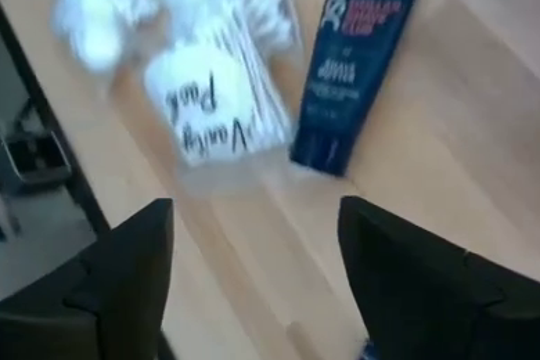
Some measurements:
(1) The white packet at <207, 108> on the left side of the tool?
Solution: Yes
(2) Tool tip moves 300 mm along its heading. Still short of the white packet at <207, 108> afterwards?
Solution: No
